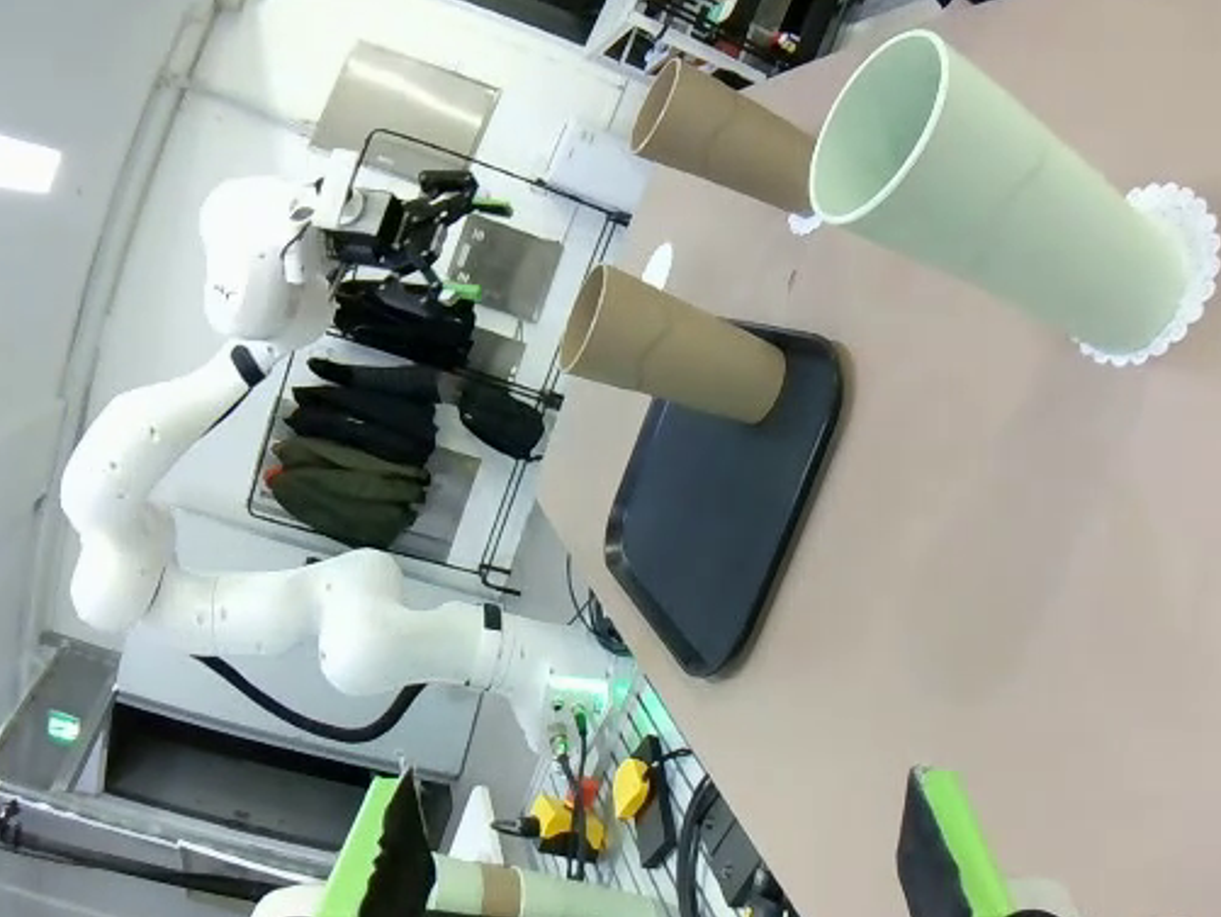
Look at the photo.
Q: Judging by the image, how wide do you think the tan cup at (633, 336) is, in m?
A: 0.069
Q: Can you measure the black tray at (716, 492) to the tan cup at (633, 336), in m?
A: 0.166
Q: Which is the more distant of the tan cup at (633, 336) and the mint cup at (932, 164)?
A: tan cup
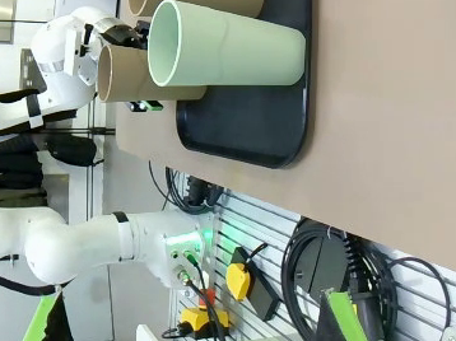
Q: Judging by the image, how wide do you think the mint cup at (200, 46) is, in m?
A: 0.073
Q: Can you measure the black tray at (254, 124) to the mint cup at (200, 46), in m?
A: 0.194
Q: Which is the more distant of the mint cup at (200, 46) and the black tray at (254, 124)?
A: black tray
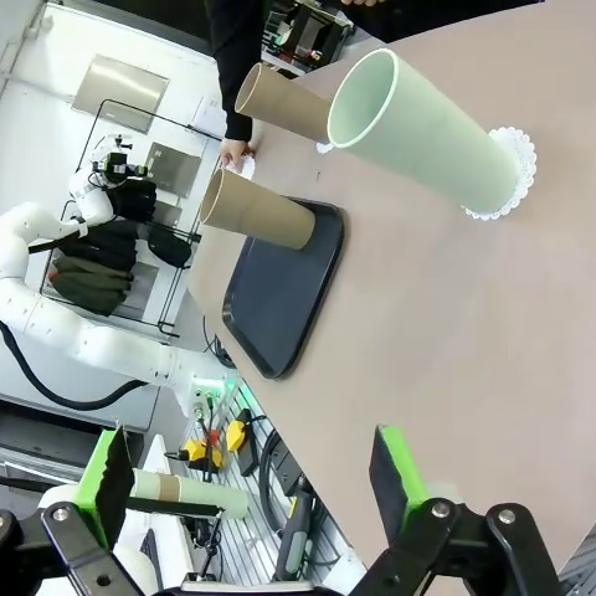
Q: Can you measure the mint cup at (390, 117) to the black tray at (277, 288), in m?
A: 0.459
Q: Which is the more distant of the mint cup at (390, 117) and the tan cup at (239, 205)?
A: tan cup
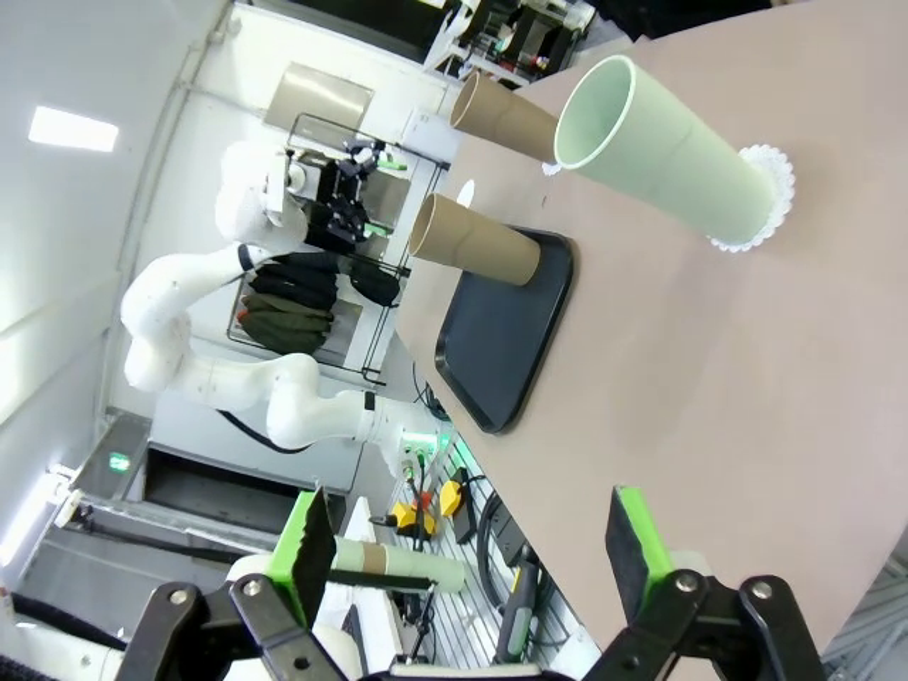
Q: Can you measure the mint cup at (626, 134) to the tan cup at (451, 234), in m?
A: 0.346
Q: Which is the more distant of the tan cup at (451, 234) and the black tray at (500, 325)?
A: black tray
